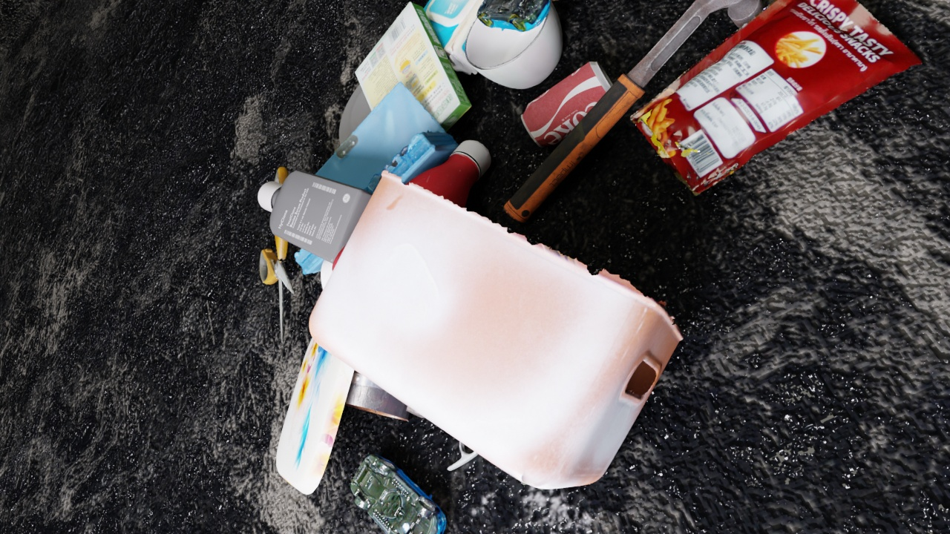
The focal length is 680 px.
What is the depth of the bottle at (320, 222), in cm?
77.1
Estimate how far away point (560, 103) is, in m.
0.702
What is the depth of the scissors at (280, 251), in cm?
88.0
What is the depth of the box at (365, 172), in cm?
81.9
